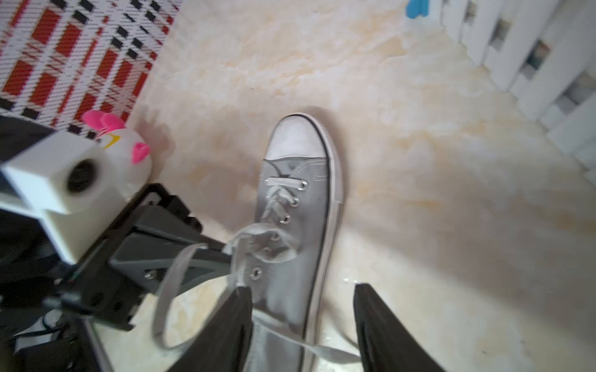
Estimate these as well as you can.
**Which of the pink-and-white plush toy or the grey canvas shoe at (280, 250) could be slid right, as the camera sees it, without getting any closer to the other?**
The grey canvas shoe.

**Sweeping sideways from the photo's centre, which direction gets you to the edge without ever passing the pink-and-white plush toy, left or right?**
Right.

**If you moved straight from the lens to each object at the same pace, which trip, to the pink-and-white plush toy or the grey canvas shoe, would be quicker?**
The grey canvas shoe.

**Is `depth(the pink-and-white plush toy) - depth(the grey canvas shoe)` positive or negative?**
Positive.

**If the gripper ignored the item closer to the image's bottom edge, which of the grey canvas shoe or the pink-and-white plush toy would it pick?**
The pink-and-white plush toy.

